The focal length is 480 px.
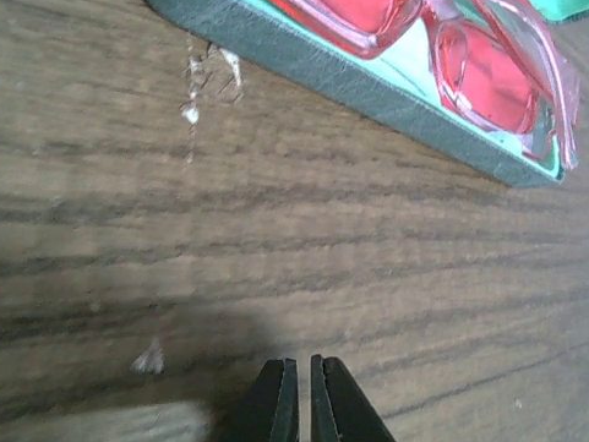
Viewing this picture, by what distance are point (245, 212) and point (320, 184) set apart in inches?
0.94

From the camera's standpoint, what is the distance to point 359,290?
0.394ft

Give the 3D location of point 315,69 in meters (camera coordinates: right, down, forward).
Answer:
(0.005, -0.035, 0.109)

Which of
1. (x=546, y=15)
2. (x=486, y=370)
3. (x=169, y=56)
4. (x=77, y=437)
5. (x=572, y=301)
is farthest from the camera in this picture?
(x=572, y=301)

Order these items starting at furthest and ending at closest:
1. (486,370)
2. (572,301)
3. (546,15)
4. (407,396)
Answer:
1. (572,301)
2. (546,15)
3. (486,370)
4. (407,396)

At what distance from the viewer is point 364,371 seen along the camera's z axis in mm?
117

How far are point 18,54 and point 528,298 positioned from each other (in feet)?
0.579

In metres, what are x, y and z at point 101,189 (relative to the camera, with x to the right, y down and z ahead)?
(-0.033, -0.005, 0.083)

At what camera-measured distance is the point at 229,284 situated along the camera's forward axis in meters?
0.096

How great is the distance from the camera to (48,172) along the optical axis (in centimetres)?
7.8

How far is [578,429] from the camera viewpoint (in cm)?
18.9

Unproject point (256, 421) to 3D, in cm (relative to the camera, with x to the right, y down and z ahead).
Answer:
(-0.5, 2.8, 6.7)

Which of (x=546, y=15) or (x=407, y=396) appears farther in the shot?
(x=546, y=15)

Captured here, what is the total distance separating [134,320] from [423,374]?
8.3cm

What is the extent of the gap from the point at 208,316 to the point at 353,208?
1.94 inches

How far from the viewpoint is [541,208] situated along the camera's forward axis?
0.655 ft

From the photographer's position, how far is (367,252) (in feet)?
0.408

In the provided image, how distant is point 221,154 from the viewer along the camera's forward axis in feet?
0.327

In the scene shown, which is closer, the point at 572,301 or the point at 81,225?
the point at 81,225

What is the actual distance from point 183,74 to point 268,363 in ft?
0.195

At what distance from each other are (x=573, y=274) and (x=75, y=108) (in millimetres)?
212

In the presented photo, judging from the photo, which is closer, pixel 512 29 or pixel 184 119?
pixel 184 119

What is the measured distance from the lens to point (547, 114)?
17.7cm
